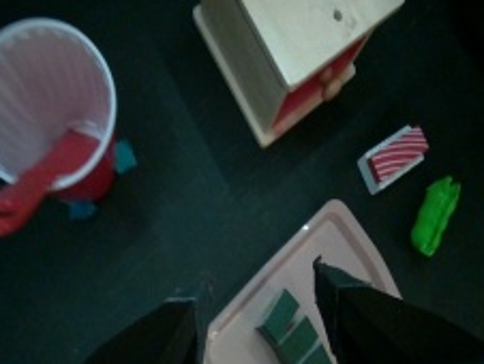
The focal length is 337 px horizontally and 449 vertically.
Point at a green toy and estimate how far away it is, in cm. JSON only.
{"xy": [435, 217], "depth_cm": 40.4}
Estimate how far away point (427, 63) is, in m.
0.476
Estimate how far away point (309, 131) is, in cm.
41.6
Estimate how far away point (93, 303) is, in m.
0.333
